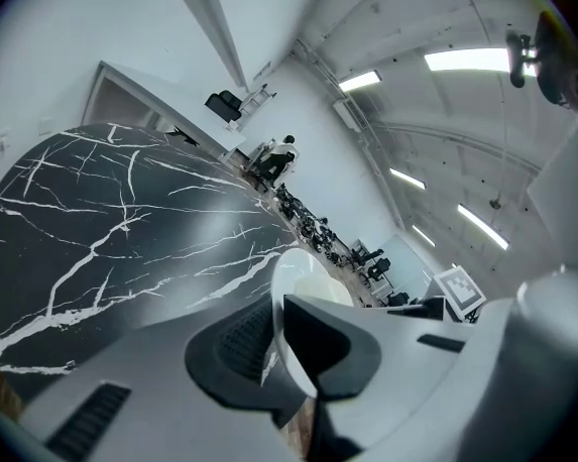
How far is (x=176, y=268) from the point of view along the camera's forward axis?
187mm

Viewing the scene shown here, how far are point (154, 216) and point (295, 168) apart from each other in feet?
14.71

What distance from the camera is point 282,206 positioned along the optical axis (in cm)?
342.6

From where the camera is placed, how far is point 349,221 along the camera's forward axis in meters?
5.72

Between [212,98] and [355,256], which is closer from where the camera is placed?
[212,98]

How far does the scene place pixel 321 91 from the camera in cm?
317.5

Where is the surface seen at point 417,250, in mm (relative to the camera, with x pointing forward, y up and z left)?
(4922, -793, -4850)

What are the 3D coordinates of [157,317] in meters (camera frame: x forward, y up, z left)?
(0.129, -0.104, 0.150)

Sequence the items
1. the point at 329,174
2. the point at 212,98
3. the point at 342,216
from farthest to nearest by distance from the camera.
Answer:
1. the point at 342,216
2. the point at 329,174
3. the point at 212,98

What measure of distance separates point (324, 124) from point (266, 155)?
8.126ft

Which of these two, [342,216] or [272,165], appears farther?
[342,216]

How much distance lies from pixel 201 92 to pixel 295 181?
3404 millimetres

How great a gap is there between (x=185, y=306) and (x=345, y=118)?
16.046 ft

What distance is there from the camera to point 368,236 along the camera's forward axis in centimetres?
641.7

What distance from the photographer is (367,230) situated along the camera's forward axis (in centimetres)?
617.9

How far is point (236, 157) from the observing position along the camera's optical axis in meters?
3.31

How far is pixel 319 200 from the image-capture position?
5037 mm
